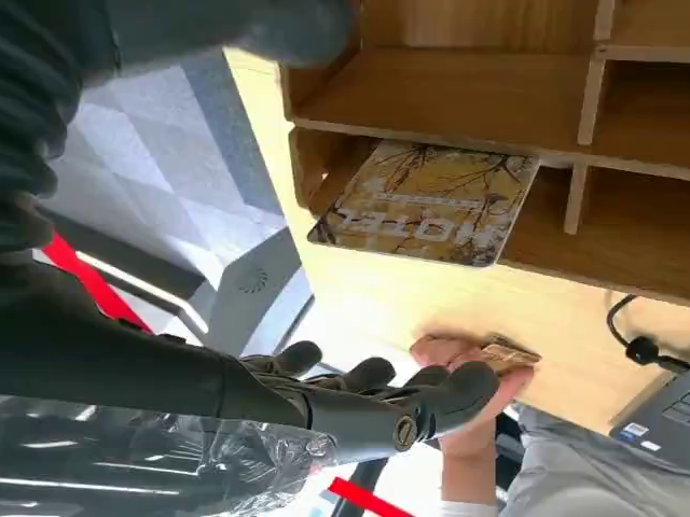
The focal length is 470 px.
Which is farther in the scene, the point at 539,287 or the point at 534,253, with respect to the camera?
the point at 539,287

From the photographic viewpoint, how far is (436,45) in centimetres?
18.6

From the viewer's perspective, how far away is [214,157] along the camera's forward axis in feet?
6.711

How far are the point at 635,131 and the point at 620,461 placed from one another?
0.800 meters

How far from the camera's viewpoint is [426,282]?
0.457 metres

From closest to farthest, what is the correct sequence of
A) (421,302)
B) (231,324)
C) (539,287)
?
1. (539,287)
2. (421,302)
3. (231,324)

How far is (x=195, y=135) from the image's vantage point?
197.9 cm

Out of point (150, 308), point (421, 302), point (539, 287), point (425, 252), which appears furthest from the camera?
point (150, 308)

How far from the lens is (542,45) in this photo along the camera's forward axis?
16.4 centimetres

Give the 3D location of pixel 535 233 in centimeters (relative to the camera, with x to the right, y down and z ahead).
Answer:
(6.0, -0.8, 14.4)

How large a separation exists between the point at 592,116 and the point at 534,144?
0.62 inches

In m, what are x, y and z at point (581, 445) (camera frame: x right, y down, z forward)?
(0.409, 0.324, 0.778)

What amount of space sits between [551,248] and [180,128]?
208.9cm

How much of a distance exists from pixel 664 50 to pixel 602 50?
0.043ft

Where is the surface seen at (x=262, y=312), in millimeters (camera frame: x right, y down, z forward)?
(-229, 153, 1325)

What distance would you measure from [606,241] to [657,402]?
357 mm

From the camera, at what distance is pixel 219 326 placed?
4.322ft

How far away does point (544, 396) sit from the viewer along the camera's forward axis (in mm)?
526

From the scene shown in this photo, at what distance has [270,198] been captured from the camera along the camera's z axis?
2.071 meters

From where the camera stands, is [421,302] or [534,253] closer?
[534,253]

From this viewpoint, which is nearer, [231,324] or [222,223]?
[231,324]

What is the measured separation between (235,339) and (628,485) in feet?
3.122

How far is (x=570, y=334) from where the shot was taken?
1.320ft
